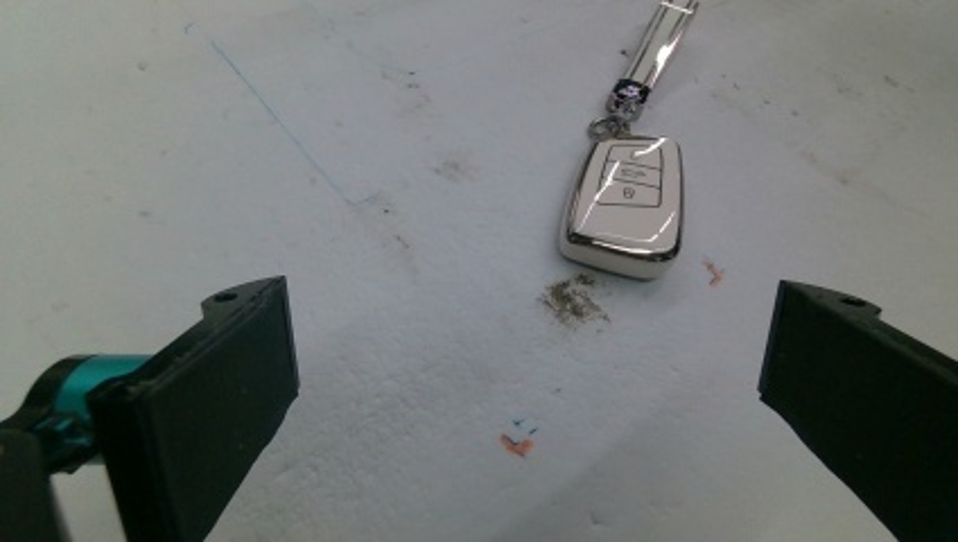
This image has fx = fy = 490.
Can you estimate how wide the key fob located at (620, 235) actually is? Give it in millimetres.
39
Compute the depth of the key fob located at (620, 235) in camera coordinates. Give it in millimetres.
167
